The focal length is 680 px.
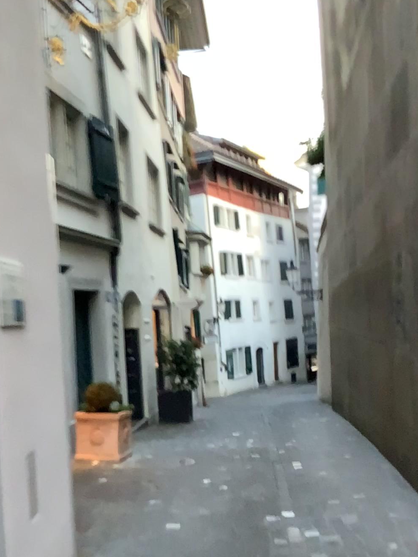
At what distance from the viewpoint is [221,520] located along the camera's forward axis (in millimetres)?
4799

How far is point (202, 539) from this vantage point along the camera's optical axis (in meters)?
4.37

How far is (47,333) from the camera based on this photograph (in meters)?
3.70

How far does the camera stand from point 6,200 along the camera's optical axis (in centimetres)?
305

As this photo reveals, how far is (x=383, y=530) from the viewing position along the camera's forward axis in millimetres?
4444

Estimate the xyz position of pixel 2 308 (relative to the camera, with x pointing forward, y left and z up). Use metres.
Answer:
(2.88, 0.89, -0.13)

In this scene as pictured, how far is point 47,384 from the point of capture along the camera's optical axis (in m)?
3.64

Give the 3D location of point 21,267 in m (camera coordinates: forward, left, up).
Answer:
(3.22, 0.90, 0.05)

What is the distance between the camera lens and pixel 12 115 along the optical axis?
3.27 m

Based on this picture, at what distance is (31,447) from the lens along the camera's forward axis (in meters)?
3.29

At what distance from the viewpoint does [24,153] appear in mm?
3466
